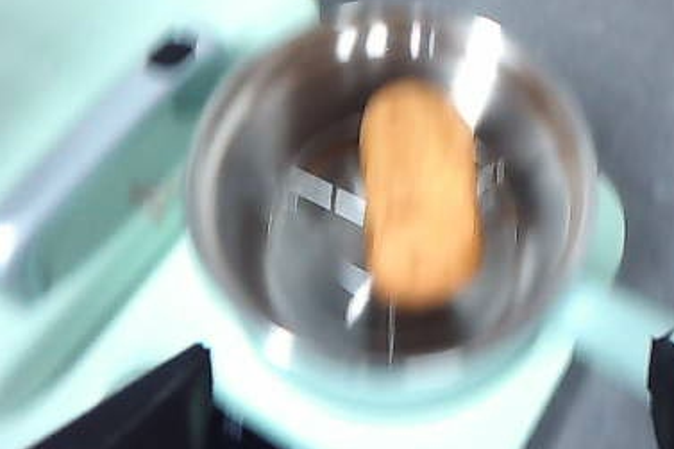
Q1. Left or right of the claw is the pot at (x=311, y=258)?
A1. left

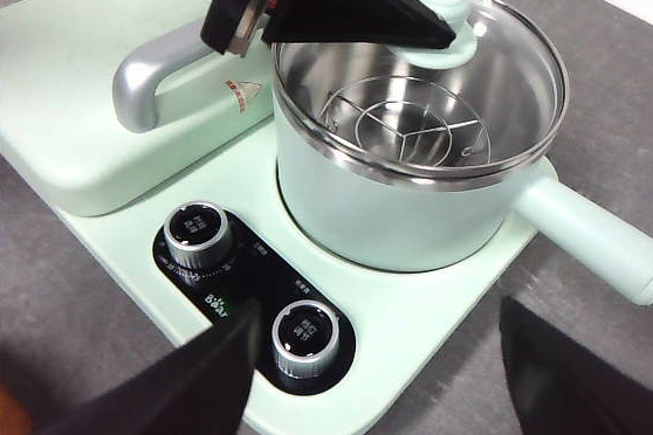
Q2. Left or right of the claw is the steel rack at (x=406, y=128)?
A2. right

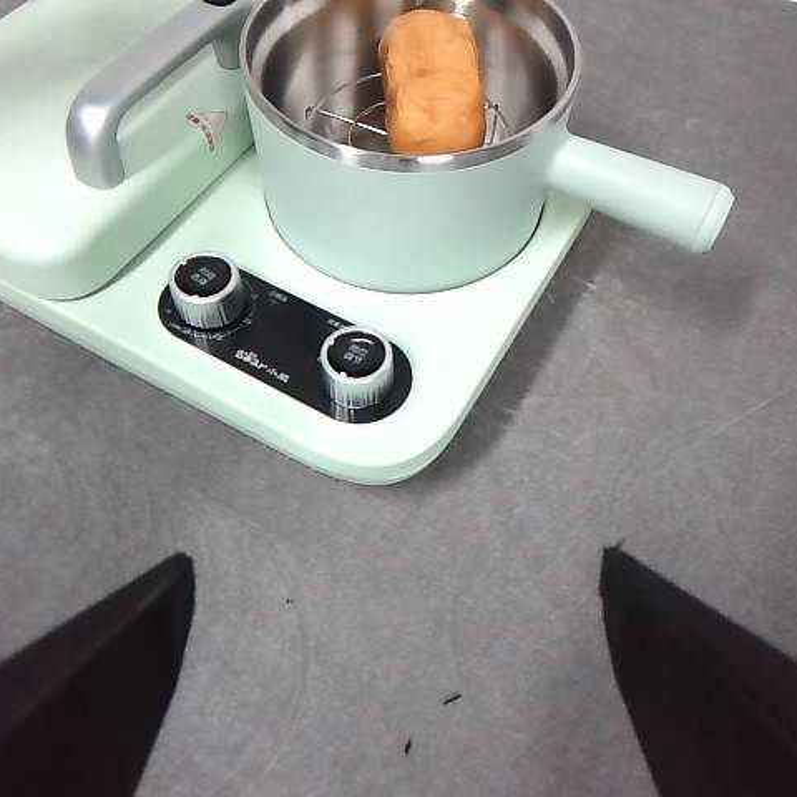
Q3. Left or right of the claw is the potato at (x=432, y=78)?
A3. right

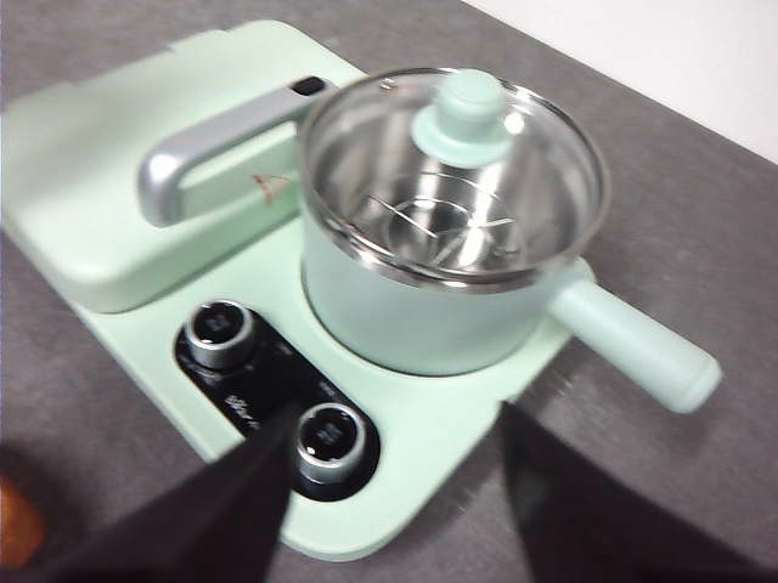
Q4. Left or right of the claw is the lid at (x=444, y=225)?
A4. right

